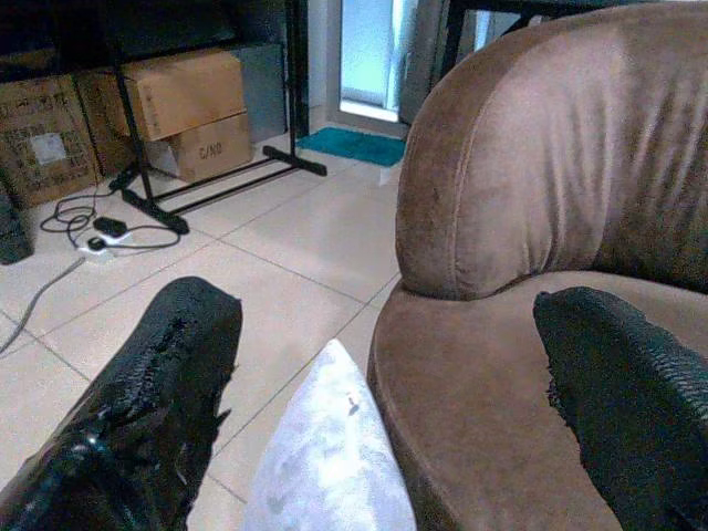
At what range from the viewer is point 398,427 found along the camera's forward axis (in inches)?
18.24

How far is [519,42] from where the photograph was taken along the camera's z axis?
0.58 metres

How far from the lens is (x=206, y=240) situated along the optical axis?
138.0 cm

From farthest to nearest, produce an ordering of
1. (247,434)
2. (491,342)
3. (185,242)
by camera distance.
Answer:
1. (185,242)
2. (247,434)
3. (491,342)

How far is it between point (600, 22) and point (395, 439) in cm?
59.9

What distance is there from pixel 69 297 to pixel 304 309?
0.61 metres

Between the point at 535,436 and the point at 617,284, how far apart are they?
0.34 m

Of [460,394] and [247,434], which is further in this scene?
[247,434]

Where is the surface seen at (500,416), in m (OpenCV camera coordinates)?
(0.140, 0.149, 0.429)

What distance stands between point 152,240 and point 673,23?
1.32m

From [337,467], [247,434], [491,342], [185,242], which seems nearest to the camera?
[337,467]

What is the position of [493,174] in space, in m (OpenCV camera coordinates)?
(0.162, -0.100, 0.522)

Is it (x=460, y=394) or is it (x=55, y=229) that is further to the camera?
(x=55, y=229)

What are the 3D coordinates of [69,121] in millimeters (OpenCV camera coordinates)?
(-970, -475, 1524)

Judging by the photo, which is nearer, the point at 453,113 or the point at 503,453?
the point at 503,453

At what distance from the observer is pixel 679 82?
1.891 feet

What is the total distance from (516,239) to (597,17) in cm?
33.7

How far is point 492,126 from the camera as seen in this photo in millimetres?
518

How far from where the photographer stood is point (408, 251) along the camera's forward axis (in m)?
0.57

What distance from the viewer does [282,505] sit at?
401 millimetres

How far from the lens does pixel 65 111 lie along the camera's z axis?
59.35 inches

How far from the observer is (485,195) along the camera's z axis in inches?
20.57

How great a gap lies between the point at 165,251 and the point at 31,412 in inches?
22.42
